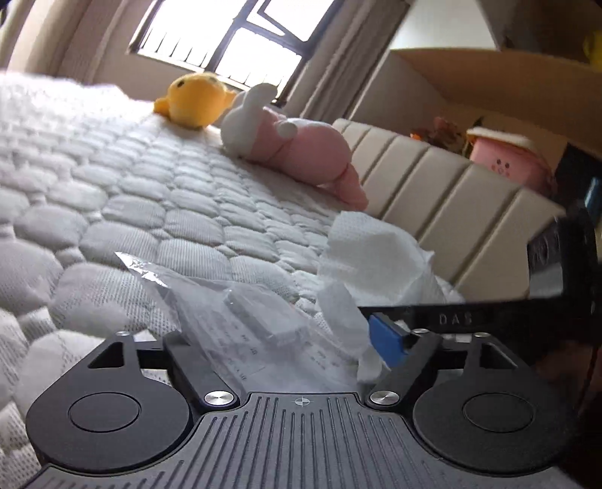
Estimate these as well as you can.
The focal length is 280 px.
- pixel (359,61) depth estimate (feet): 5.9
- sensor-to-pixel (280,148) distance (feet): 2.4
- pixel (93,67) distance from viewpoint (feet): 4.1
